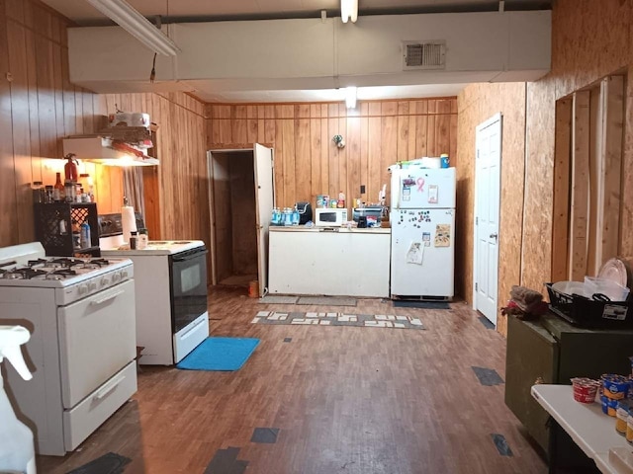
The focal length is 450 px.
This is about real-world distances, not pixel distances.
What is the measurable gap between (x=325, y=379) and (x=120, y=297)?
154 cm

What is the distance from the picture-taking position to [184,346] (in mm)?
3656

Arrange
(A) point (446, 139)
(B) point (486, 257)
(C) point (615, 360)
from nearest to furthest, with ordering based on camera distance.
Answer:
(C) point (615, 360), (B) point (486, 257), (A) point (446, 139)

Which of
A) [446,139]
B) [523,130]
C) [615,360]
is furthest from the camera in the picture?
[446,139]

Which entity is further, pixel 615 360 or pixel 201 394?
pixel 201 394

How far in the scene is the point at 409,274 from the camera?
5.65 meters

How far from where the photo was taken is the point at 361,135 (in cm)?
642

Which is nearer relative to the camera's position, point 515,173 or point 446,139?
point 515,173

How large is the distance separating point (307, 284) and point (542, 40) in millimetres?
3824

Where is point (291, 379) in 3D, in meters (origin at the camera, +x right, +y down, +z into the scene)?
(-0.19, 1.05, 3.28)

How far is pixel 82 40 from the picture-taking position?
344 centimetres

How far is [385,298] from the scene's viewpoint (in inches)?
229

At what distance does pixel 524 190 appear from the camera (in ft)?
12.2

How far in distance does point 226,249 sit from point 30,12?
456 cm

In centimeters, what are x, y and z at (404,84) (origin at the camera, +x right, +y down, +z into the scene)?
(72, -125, 364)

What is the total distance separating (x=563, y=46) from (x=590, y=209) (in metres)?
1.13

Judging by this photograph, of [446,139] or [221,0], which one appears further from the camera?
[446,139]

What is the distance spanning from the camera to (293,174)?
21.6 ft

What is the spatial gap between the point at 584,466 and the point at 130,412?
2536 mm

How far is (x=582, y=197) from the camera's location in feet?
9.53

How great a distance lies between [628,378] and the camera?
1.63m

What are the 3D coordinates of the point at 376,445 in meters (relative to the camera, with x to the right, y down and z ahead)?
(0.32, 1.12, 2.40)

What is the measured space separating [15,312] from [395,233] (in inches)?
167
